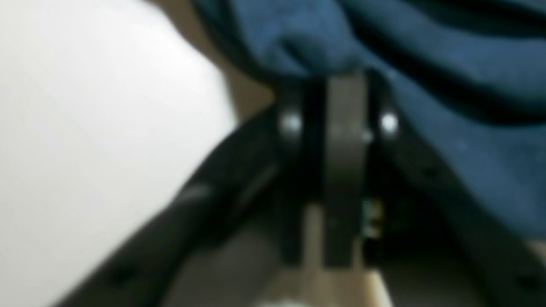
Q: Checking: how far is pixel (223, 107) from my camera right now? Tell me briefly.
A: Looks like 12.3 centimeters.
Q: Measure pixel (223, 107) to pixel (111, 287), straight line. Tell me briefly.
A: Roughly 6.5 centimeters in a straight line.
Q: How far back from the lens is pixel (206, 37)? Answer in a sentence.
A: I'd estimate 12.4 centimeters.
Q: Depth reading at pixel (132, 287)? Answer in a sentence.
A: Pixel (132, 287) sits about 6.5 centimeters away.
